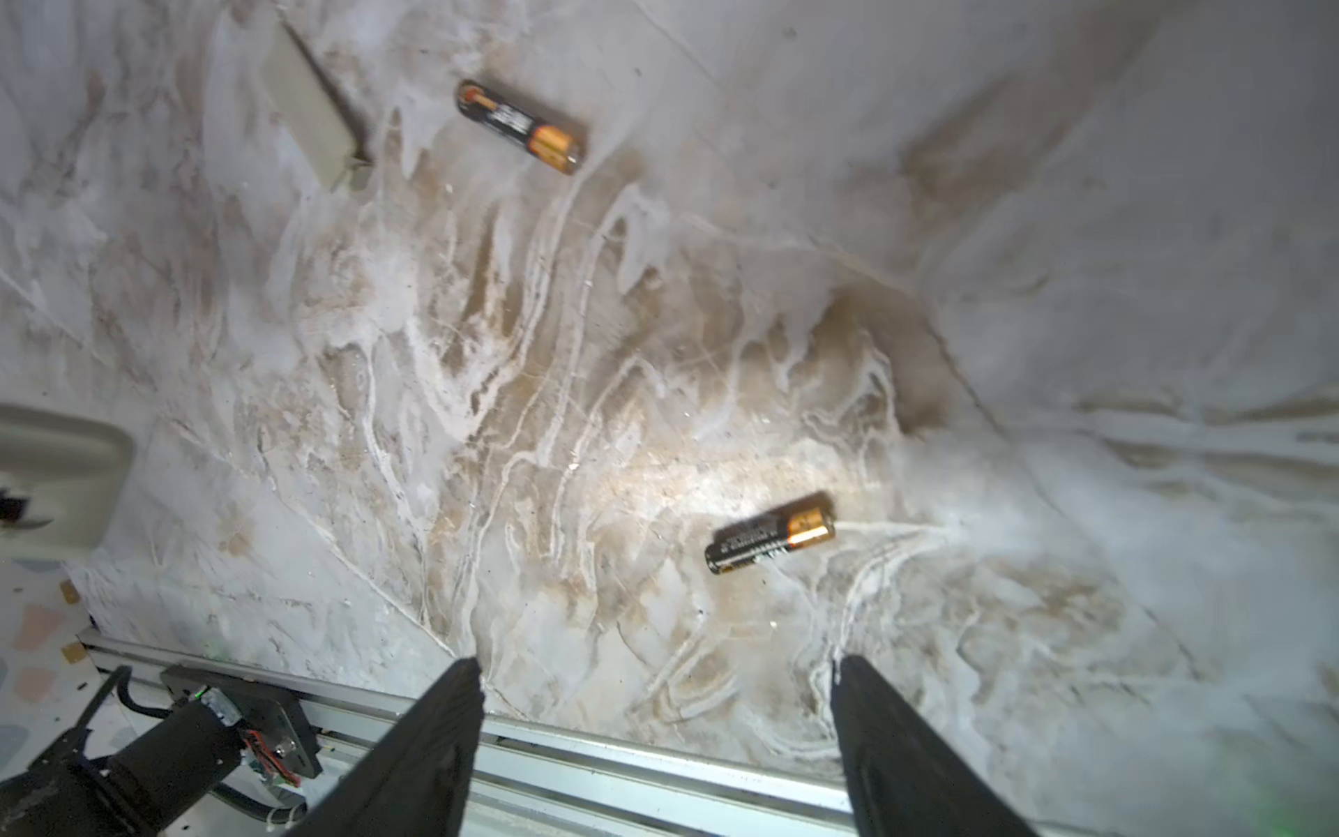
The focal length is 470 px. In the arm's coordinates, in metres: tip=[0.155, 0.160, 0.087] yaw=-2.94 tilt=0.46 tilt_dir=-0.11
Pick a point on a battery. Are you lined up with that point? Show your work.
Battery: at (481, 102)
Where the gripper would land: (747, 504)
Error right in the image: about -0.087 m
Error up in the image: about 0.115 m
Image right, in the arm's axes = (cos(yaw), sin(yaw)) = (cos(-2.94), sin(-2.94)) = (-0.980, -0.200)
Image up, in the arm's axes = (-sin(yaw), cos(yaw)) = (0.200, -0.980)
Move = error right * image right + error up * image up = -0.087 * (-0.980, -0.200) + 0.115 * (0.200, -0.980) = (0.108, -0.095) m
New position = tip + move = (0.155, 0.160) + (0.108, -0.095) = (0.263, 0.065) m
Length of the move = sqrt(0.108^2 + (-0.095)^2) = 0.144 m
Lined up (within 0.02 m)? 0.144 >= 0.02, so no
